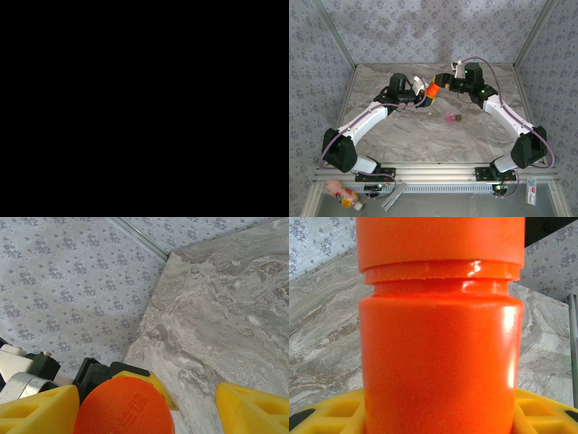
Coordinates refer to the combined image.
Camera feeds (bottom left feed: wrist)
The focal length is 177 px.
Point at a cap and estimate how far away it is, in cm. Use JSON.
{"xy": [124, 407], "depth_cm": 8.6}
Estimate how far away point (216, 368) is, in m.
0.39
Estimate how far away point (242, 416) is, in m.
0.07
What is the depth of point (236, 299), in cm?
42.0
